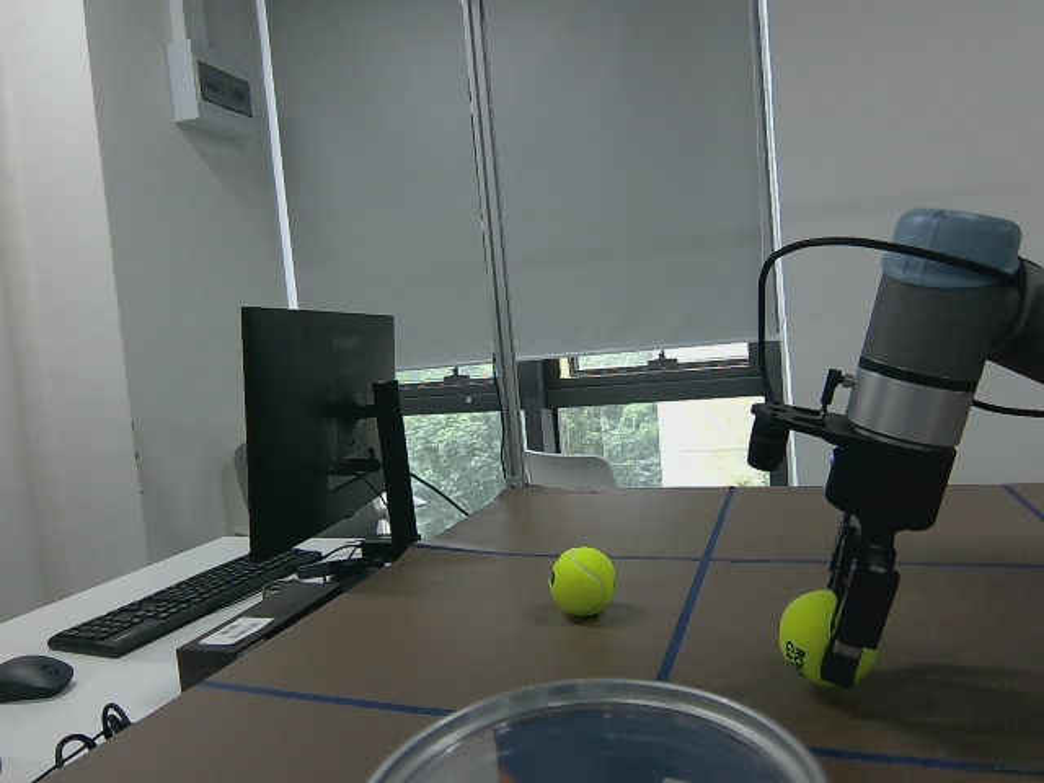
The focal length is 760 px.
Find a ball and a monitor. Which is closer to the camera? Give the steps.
Ball: pixel (581, 579), depth ≈ 73.8 cm
Monitor: pixel (320, 390), depth ≈ 109.0 cm
Depths: 73.8 < 109.0
Closer: ball
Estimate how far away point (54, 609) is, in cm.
124.3
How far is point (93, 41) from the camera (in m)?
2.038
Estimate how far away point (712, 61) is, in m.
2.322
